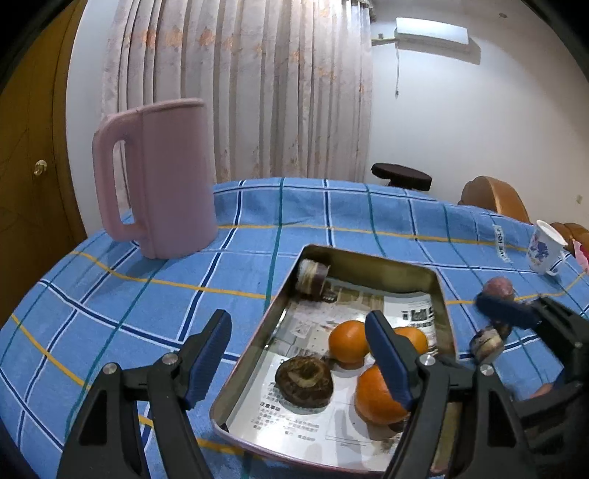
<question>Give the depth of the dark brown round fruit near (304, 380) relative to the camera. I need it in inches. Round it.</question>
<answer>5 in</answer>
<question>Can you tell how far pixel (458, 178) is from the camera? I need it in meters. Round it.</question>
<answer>1.97 m</answer>
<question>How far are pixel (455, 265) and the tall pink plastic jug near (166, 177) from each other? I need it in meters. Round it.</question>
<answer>0.43 m</answer>
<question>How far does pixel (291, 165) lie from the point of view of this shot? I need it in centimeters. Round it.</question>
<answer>135 cm</answer>
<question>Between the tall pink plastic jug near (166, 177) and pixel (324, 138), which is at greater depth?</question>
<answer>pixel (324, 138)</answer>
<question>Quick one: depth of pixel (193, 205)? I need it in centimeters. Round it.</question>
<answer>28 cm</answer>
